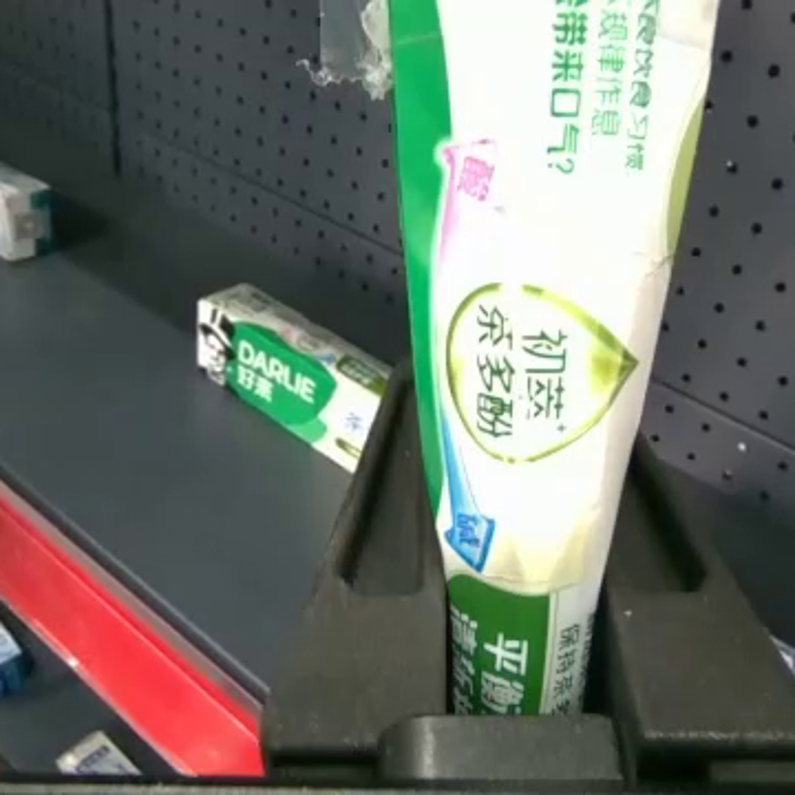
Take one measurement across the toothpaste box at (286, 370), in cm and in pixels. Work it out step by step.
Physical span ≈ 6.2 cm
Endpoints: (263, 409), (315, 324)
Apparent span = √((315 - 263)² + (409 - 324)²) = 100 px
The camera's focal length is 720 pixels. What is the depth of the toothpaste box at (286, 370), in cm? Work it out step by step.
Depth = focal length × physical span / apparent span = 720 × 6.2 / 100 = 44.6 cm
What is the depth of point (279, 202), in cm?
58.0
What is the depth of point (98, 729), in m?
0.662
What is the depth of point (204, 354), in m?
0.450
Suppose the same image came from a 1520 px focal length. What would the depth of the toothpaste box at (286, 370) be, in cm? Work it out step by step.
Depth = focal length × physical span / apparent span = 1520 × 6.2 / 100 = 94.2 cm
